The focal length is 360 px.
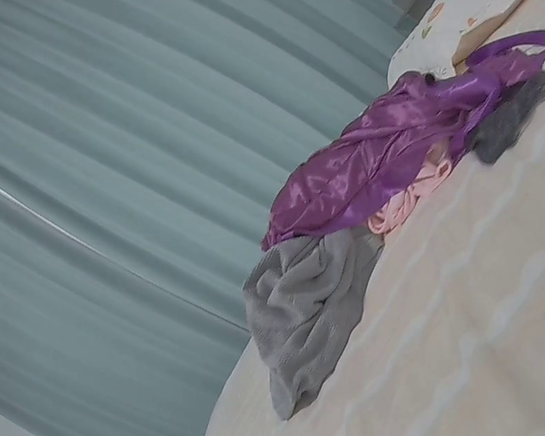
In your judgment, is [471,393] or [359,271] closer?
[471,393]

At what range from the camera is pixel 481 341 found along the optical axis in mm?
152

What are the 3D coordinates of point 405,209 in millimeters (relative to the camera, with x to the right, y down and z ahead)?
(144, -13, 386)

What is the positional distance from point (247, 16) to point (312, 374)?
5.014 ft

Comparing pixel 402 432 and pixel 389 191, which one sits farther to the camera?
pixel 389 191

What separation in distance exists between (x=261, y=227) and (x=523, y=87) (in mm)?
1451

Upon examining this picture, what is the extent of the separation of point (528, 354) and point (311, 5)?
1.638m

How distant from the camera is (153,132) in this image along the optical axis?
64.98 inches

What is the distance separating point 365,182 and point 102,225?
1.645 metres

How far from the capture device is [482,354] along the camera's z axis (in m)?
0.146

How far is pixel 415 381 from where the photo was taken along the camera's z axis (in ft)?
0.624

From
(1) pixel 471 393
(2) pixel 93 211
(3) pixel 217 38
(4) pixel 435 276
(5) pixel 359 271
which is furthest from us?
(2) pixel 93 211

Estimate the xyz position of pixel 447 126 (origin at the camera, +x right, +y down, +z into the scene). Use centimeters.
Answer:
(16.3, -9.7, 33.1)

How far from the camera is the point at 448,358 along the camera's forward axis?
0.561 feet

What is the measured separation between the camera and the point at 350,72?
59.21 inches

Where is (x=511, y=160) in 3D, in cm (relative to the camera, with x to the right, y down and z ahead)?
(17.0, -5.2, 23.0)

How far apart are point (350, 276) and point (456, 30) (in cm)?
47.3

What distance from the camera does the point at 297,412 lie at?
1.219 feet

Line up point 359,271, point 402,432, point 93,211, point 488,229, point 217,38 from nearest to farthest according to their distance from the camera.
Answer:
point 402,432, point 488,229, point 359,271, point 217,38, point 93,211

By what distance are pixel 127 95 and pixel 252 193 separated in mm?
701

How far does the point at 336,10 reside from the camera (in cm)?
145.9

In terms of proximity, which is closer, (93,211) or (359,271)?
(359,271)

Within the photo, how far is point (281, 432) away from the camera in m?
0.396
